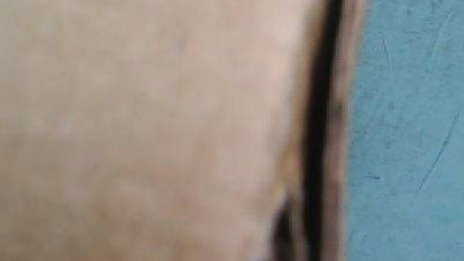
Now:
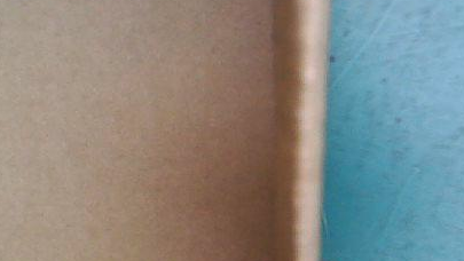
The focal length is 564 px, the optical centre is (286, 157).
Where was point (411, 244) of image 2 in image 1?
[451, 65]
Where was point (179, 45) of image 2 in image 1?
out of view
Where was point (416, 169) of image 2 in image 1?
[448, 15]
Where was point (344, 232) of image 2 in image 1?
[401, 58]
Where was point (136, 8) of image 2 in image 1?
out of view
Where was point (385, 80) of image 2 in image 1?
out of view
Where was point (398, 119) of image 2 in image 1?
out of view
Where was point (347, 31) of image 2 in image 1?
out of view
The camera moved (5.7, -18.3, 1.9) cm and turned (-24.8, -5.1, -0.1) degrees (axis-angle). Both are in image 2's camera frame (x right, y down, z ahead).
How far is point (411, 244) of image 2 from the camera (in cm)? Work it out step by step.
In image 1: (451, 65)
Lens distortion: small
Without the rotation = (451, 65) rotated by (24.8, 5.1, 0.1) degrees = (547, -233)
Parallax in y = -233 - 244 = -477 px
Pixels from centre = -233 - 157 = -390 px
Depth = (focal length * move down - pixels from centre * move ahead) / parallax = (564 * (-18.3) - (-390) * 1.9) / (-477) = (-10321.2 - (-741)) / (-477) = -9580.2 / (-477) = 20.1 cm
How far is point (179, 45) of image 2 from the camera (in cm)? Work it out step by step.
In image 1: out of view, so can't triangulate
Depth by eye ~ 16.0 cm
